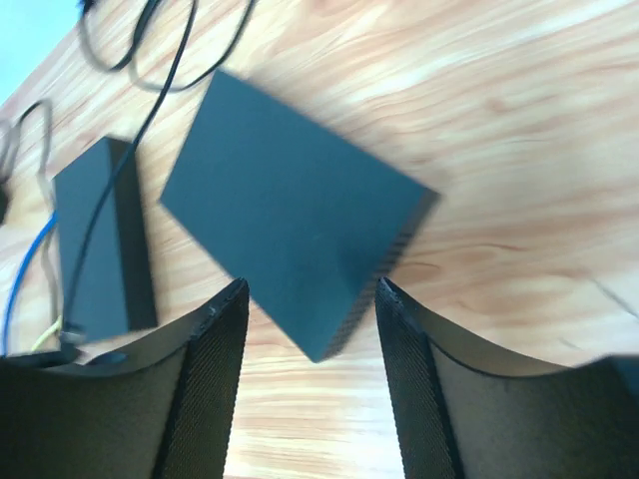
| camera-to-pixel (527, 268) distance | 161 mm |
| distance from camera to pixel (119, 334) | 281 mm |
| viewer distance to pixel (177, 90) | 300 mm |
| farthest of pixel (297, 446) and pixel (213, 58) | Pixel (213, 58) |
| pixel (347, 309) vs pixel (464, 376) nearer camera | Pixel (464, 376) |
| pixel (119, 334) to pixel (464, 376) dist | 277 mm |
